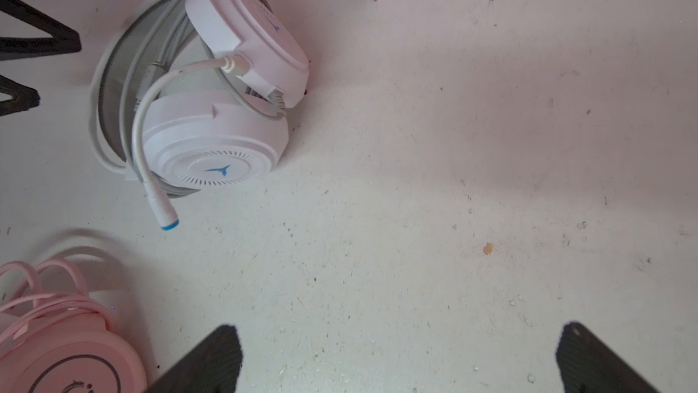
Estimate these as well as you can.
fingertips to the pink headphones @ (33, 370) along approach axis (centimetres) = 7.5
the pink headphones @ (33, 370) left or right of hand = left
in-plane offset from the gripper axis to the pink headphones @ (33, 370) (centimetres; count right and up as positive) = (-23.6, -13.0)
